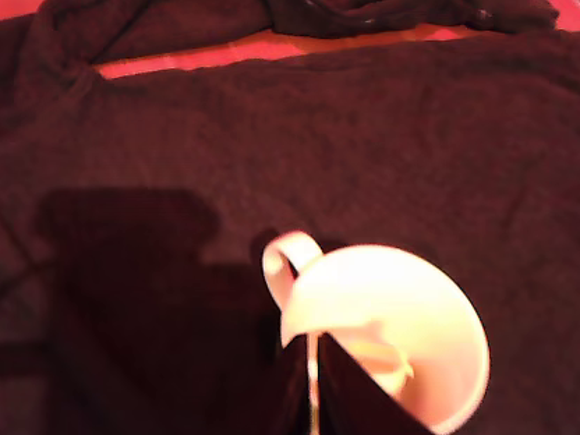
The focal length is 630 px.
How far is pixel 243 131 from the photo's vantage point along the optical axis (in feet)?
1.309

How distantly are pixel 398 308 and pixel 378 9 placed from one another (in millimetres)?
260

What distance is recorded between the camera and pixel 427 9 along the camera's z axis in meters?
0.479

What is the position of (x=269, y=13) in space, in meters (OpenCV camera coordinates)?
(-0.015, -0.147, 0.453)

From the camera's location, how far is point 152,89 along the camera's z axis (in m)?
0.404

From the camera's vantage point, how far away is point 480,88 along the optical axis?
0.455 m

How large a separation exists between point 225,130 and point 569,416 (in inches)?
9.89

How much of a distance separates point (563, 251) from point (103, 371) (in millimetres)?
269

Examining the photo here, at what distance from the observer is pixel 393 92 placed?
439 mm

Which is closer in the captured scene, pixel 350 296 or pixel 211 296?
pixel 350 296

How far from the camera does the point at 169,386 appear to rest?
0.299 metres

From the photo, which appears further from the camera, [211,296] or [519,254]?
[519,254]

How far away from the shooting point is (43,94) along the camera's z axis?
37.7cm

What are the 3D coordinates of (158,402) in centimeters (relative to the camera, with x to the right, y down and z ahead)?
(-6.1, 8.6, 29.4)

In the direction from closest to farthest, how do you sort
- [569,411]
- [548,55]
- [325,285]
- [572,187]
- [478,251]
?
1. [325,285]
2. [569,411]
3. [478,251]
4. [572,187]
5. [548,55]

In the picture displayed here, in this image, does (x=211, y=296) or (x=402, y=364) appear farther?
(x=211, y=296)

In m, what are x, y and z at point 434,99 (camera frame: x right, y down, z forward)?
(0.101, -0.083, 0.441)

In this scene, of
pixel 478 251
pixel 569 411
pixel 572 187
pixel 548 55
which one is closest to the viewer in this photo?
pixel 569 411

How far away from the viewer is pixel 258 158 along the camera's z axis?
0.389 metres

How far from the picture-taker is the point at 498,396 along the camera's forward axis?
322 millimetres

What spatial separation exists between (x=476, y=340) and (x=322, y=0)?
0.282m

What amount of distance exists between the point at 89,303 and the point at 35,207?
0.219 ft

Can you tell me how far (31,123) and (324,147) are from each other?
0.177 m
